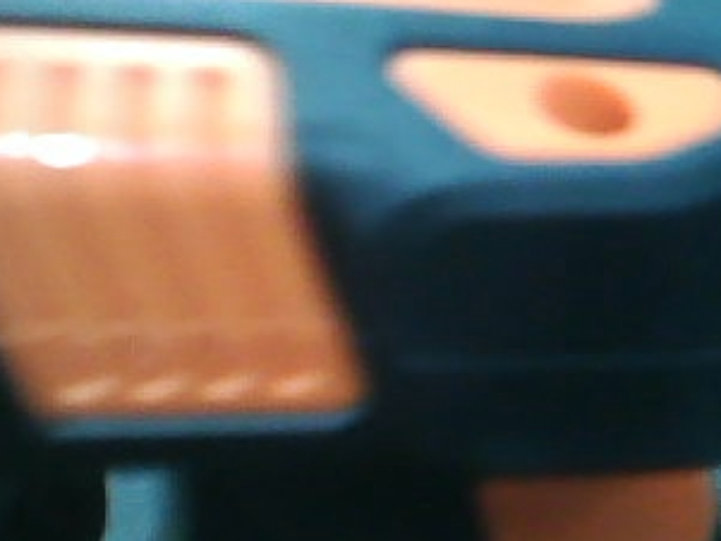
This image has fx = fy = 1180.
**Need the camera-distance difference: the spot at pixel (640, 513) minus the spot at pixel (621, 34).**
4.0 cm

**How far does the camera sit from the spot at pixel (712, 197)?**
7.3 cm

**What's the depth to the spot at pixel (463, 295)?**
7.7 cm

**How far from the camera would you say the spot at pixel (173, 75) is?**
6.4 cm

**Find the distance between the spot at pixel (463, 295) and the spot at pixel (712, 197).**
1.7 cm

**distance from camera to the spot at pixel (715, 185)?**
6.9 cm

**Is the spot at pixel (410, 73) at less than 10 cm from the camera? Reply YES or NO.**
YES

